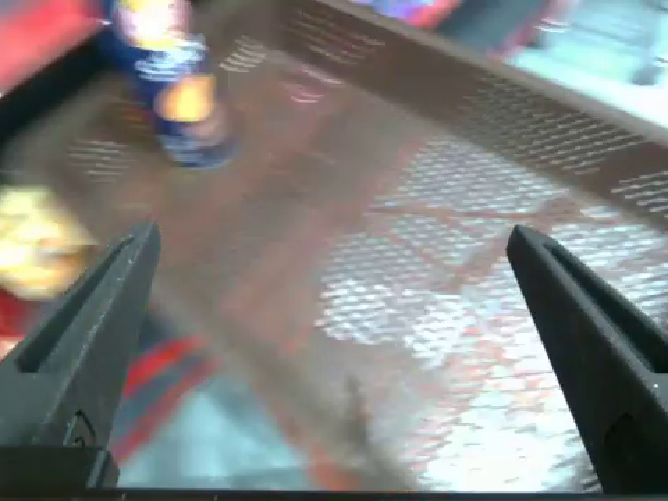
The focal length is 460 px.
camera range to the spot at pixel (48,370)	71 mm
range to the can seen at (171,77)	419 mm
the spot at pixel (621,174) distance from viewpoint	403 mm
